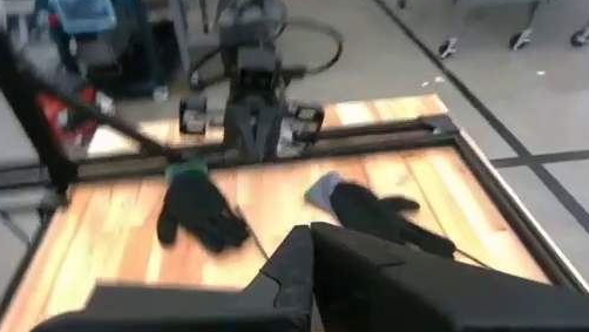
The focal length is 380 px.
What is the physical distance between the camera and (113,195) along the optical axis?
2.150 feet

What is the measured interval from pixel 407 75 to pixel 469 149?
83.10 inches

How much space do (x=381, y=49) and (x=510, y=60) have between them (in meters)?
0.901

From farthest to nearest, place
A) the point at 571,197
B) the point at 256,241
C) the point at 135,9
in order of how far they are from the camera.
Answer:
the point at 135,9
the point at 571,197
the point at 256,241

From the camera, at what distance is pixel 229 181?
26.43 inches

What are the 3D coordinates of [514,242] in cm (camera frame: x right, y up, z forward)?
(31.2, -10.9, 55.2)

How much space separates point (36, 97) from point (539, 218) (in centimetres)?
185.4

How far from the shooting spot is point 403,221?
55.7 centimetres

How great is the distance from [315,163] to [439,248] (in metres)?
0.263

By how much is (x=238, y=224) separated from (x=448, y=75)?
2.457 metres

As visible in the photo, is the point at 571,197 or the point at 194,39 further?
the point at 194,39

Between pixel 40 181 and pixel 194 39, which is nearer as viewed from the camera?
pixel 40 181

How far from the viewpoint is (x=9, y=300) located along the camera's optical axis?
19.70 inches

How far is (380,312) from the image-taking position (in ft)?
0.216

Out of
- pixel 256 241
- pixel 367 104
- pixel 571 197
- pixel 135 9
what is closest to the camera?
pixel 256 241

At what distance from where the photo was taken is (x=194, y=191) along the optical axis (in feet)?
2.020

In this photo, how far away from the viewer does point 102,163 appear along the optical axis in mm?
701

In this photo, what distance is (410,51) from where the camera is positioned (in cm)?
294.2

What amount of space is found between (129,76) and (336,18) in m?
1.931

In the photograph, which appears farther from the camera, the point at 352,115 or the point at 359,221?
the point at 352,115

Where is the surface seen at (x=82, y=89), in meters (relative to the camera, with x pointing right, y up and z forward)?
(-1.202, 0.432, 2.086)

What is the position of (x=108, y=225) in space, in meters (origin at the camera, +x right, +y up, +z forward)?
(-0.304, -0.098, 0.600)

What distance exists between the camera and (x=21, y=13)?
7.435 ft
